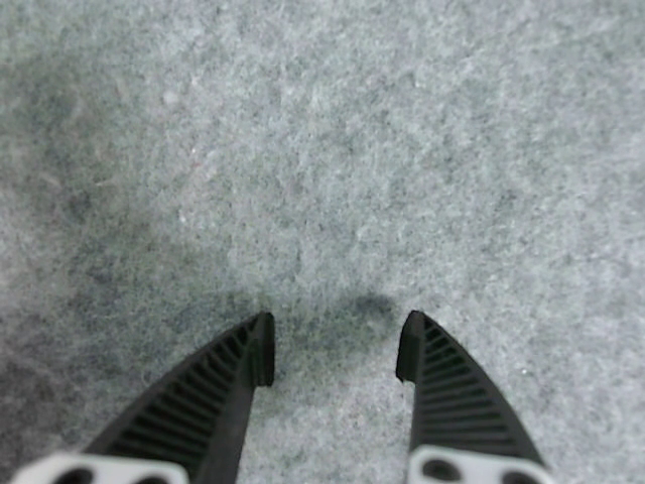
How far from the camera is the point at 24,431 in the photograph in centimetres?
15.2

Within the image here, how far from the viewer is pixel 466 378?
0.095 metres

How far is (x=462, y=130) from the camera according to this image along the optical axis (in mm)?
129

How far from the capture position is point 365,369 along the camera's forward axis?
135mm

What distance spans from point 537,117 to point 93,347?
152 mm

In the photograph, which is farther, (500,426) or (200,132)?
(200,132)

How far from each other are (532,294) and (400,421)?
53mm

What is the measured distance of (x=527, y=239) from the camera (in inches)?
5.04

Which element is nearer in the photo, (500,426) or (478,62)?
(500,426)

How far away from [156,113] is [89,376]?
87 mm

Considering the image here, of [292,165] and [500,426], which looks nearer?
[500,426]

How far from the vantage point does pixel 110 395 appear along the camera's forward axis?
0.482 feet

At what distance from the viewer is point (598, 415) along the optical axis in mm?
128

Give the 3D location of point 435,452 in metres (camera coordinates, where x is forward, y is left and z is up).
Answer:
(0.077, -0.018, -0.035)

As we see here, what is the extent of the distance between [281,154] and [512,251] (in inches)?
2.85

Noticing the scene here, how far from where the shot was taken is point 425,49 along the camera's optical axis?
0.129m

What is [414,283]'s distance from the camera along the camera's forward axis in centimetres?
13.2

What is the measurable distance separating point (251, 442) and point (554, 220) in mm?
111

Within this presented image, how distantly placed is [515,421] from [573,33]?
104 millimetres

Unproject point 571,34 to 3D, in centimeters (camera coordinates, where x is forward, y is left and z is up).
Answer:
(12.5, -6.6, 5.7)

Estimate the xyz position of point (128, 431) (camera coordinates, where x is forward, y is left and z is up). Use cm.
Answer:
(8.2, 3.6, -3.4)
